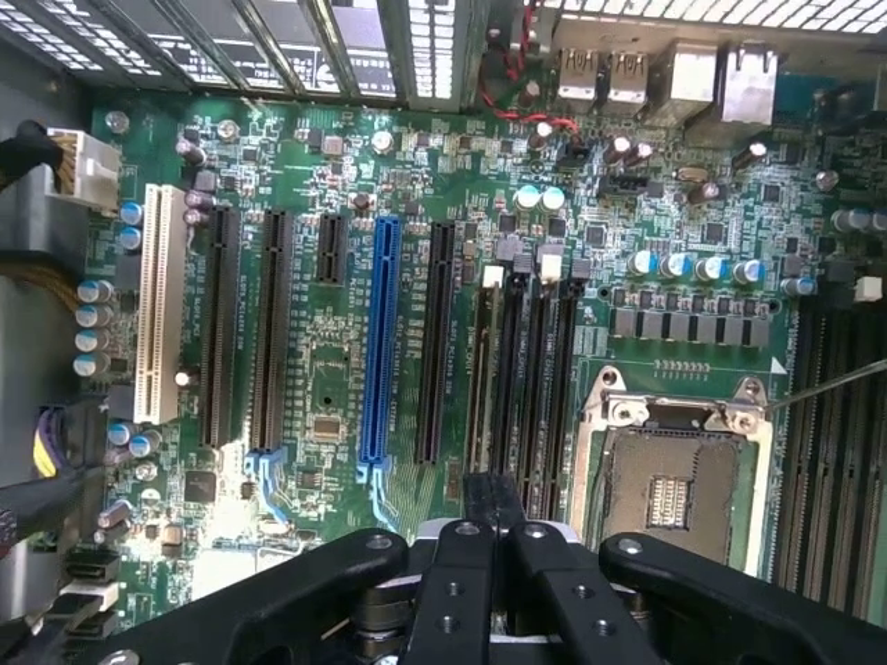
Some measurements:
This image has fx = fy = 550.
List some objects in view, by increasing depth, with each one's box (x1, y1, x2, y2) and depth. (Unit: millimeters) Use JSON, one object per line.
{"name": "red wire", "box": [478, 0, 579, 133], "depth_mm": 176}
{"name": "white power connector", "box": [46, 127, 122, 213], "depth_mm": 186}
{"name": "white expansion slot", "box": [134, 184, 187, 424], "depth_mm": 190}
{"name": "white power connector", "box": [854, 276, 883, 302], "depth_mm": 191}
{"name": "black expansion slot", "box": [542, 278, 585, 521], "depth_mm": 196}
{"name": "black expansion slot", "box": [489, 273, 528, 474], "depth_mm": 197}
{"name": "black expansion slot", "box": [198, 208, 241, 447], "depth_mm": 198}
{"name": "black expansion slot", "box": [249, 209, 294, 450], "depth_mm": 198}
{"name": "black expansion slot", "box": [316, 213, 348, 285], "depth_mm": 201}
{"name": "black expansion slot", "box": [414, 222, 455, 463], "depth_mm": 202}
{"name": "blue expansion slot", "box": [358, 216, 401, 482], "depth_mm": 204}
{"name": "green motherboard", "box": [93, 93, 876, 628], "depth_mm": 204}
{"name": "black expansion slot", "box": [517, 285, 554, 518], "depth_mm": 207}
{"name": "black expansion slot", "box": [464, 285, 502, 472], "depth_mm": 208}

